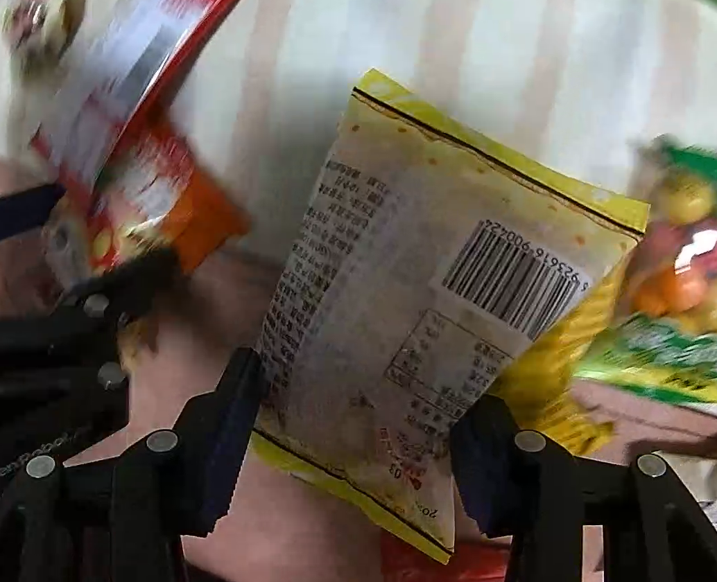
* **true distance point column 362, row 445 to point column 301, row 393:** 0.8in
* **camera proximity point column 301, row 393 vs point column 194, row 483:** point column 194, row 483
* **point column 362, row 445 z-depth:** 4.0in
